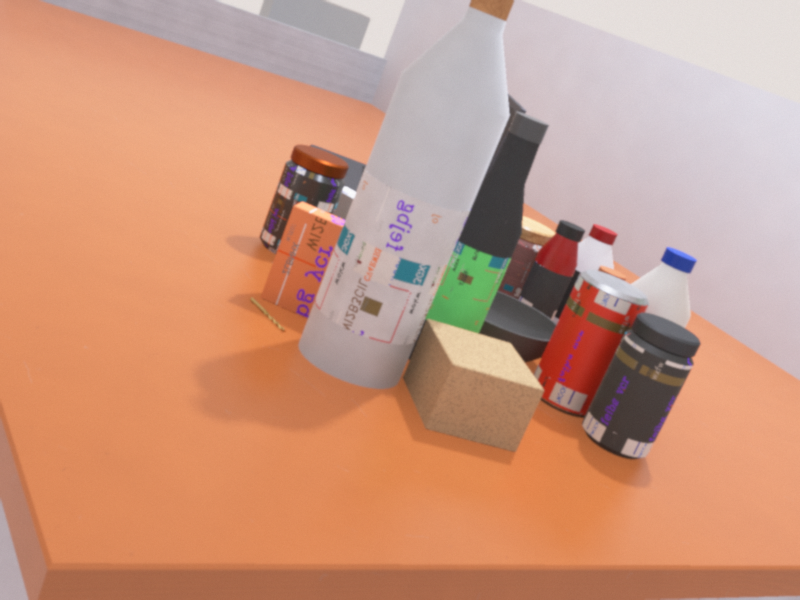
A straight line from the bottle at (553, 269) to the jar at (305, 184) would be 28.4 cm long.
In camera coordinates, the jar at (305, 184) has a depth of 101.0 cm.
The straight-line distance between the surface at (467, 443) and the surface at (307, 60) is 170.5 cm.
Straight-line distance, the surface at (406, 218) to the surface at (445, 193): 3.4 cm.
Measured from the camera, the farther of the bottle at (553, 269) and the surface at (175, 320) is the bottle at (553, 269).
